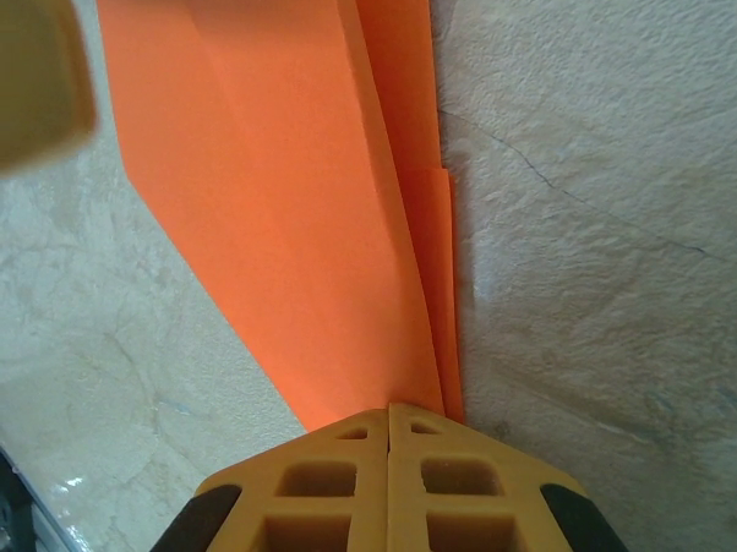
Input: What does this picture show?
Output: A yellow gripper with closed fingers is at a folded piece of orange paper on a pale, textured surface with thin cracks or veins.
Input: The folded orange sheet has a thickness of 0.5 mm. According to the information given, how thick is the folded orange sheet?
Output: 0.5 mm
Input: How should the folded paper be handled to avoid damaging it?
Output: Grip it gently and move it slowly so that it doesn't crease or tear.
Input: How far from the camera would you say the blurred yellow block at (x=37, y=75) is? Use a full sentence.
Output: As far as I can tell, the blurred yellow block at (x=37, y=75) is 4.1cm from the camera.
Input: To center the gripper on the blurred yellow block at (x=37, y=75), go left or right? Use a full sentence.
Output: Aligning the TCP with the blurred yellow block at (x=37, y=75) requires a shift to the left.
